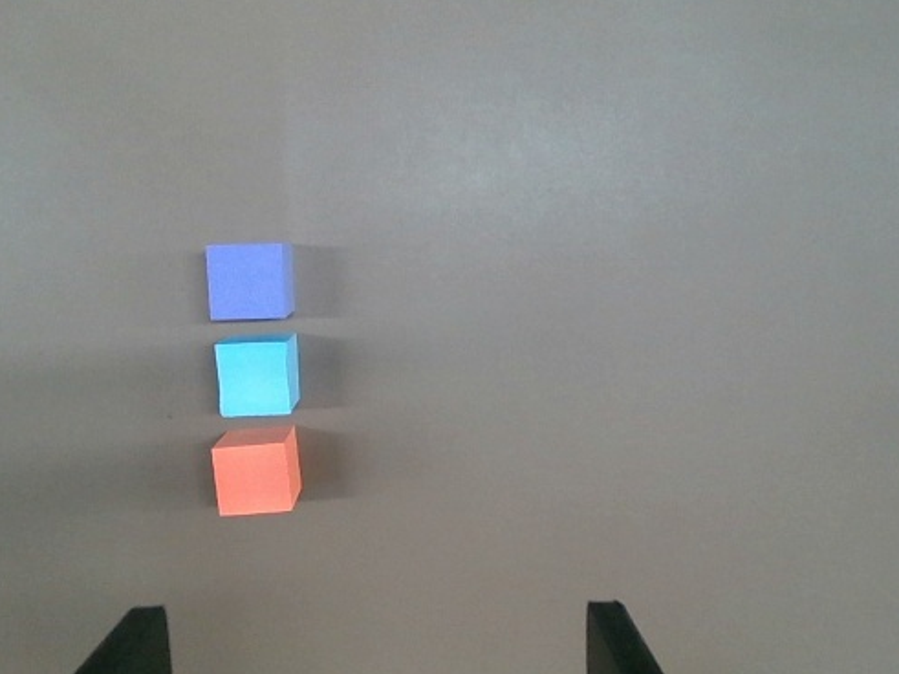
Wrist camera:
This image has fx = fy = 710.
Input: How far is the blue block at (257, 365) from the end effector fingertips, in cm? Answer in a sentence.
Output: Distance from the claw tips to the blue block at (257, 365) is estimated at 44.0 centimetres.
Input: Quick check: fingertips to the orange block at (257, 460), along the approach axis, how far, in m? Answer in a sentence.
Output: Ignoring sideways offset, the orange block at (257, 460) is ahead of the fingertips along the gripper's axis by 0.424 metres.
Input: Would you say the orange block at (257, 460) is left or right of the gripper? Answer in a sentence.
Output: From the hand's current position, the orange block at (257, 460) is to the left.
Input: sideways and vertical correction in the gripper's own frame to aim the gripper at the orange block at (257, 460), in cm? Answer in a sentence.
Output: Aligning the claw with the orange block at (257, 460) in the gripper's frame takes 12.6 centimetres to the left and 7.5 centimetres down.
